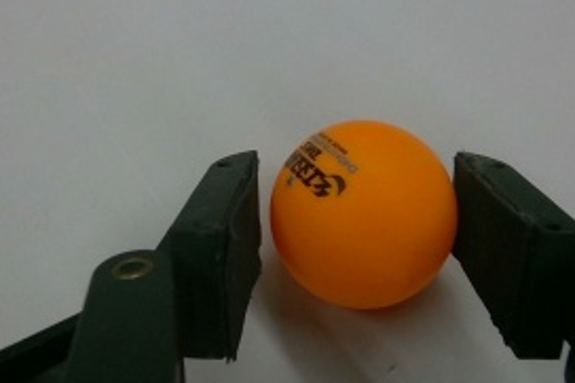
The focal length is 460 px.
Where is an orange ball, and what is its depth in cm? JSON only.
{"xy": [362, 214], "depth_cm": 7.0}
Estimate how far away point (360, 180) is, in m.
0.073
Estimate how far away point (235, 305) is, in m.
0.072
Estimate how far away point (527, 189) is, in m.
0.077
